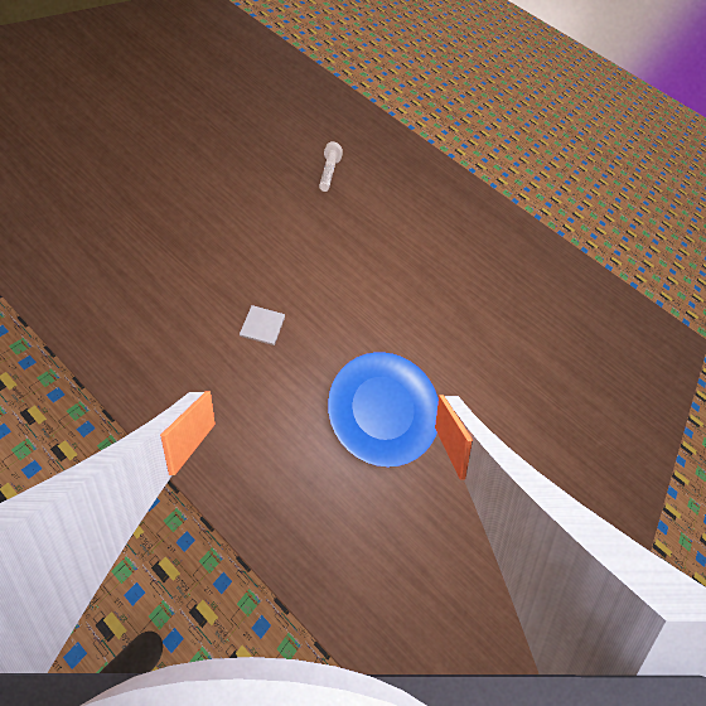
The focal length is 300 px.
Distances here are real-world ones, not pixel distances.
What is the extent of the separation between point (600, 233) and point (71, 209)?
2431mm

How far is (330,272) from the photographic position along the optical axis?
53.7cm

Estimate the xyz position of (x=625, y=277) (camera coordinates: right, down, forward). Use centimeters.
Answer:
(155.7, -42.8, 169.5)

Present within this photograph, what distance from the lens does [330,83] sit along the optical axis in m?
0.769

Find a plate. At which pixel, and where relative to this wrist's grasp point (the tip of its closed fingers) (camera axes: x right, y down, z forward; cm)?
[383, 409], offset (6.0, 5.9, 31.2)

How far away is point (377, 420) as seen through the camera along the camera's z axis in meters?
0.442

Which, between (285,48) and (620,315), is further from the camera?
(285,48)

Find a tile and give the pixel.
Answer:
(262, 325)

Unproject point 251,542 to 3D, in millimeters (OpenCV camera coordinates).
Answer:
(-124, 231, 362)

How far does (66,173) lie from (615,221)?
2.624m

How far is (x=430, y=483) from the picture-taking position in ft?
1.391

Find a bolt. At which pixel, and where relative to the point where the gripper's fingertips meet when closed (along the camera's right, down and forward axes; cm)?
[332,155], offset (-3.0, -43.7, 47.9)

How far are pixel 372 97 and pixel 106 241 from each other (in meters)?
2.188

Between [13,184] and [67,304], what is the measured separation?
267 mm

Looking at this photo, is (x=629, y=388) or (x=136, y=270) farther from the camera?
(x=629, y=388)

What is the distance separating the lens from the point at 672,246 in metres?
1.887

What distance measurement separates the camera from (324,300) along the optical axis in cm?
51.2

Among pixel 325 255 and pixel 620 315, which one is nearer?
pixel 325 255

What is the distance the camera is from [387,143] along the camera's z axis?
712 mm

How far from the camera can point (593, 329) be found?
0.589 metres
